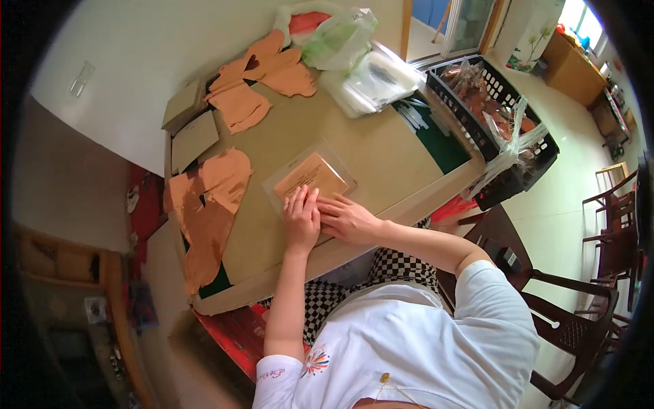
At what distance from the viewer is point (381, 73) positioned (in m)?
0.53

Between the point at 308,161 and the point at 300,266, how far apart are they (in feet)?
0.81

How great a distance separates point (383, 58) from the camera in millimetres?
555

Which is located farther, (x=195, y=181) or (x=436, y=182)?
(x=195, y=181)

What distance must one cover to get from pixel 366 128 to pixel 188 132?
1.997 feet

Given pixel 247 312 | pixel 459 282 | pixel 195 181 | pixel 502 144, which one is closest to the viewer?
pixel 459 282

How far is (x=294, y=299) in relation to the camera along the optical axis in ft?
1.26

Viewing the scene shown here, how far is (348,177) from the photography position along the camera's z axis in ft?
1.56

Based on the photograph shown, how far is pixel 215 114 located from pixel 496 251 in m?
1.24

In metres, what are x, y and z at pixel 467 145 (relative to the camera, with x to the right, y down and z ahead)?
(0.362, -0.153, 0.461)

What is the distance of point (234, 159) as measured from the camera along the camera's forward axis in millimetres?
543

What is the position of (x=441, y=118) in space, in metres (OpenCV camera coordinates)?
(0.299, -0.231, 0.486)

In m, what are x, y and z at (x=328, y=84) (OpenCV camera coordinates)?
(-0.012, -0.357, 0.560)

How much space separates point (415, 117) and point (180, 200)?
753 mm

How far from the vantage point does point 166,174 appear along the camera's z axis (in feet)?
1.95

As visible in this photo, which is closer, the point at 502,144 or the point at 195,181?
the point at 502,144

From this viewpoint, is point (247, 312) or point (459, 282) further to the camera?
point (247, 312)

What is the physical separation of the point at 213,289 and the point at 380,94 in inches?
27.83

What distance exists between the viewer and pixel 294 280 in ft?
1.29

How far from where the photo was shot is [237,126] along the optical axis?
1.886 feet

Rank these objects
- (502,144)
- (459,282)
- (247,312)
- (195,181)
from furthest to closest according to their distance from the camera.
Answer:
(247,312) > (195,181) > (502,144) > (459,282)

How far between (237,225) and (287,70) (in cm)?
54.4

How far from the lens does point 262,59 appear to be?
0.69 meters
